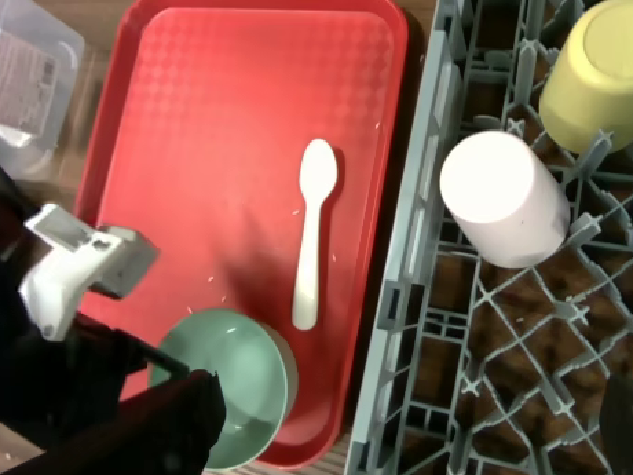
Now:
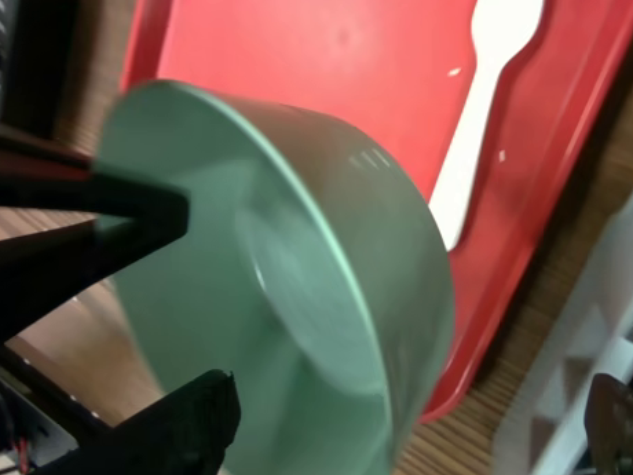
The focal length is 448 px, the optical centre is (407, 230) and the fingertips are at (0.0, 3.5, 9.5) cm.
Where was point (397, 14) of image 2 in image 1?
[254, 184]
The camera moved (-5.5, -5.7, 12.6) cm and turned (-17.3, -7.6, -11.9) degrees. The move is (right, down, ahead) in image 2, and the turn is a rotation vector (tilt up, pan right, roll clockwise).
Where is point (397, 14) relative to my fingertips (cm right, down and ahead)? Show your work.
Same point in image 1: (254, 184)
Lens distortion: small
Without the rotation = (254, 184) rotated by (17.3, 7.6, 11.9) degrees = (335, 16)
Shift in x = 335 - 397 = -62 px
Pixels from centre = 335 - 407 = -72 px
Depth = (focal length · move right - pixels from centre · move ahead) / shift = (448 · (-5.5) - (-72) · 12.6) / (-62) = (-2464 - (-907.2)) / (-62) = -1556.8 / (-62) = 25.1 cm
Right of the camera = (x - centre x) · depth / focal length = (397 - 407) · 25.1 / 448 = -0.6 cm
Down from the camera = (y - centre y) · depth / focal length = (14 - 230) · 25.1 / 448 = -12.1 cm
Offset = (right, down, depth) - fingertips = (-0.6, -12.1, 25.1) - (0.0, 3.5, 9.5) = (-0.6, -15.6, 15.6) cm
Between the fingers? no
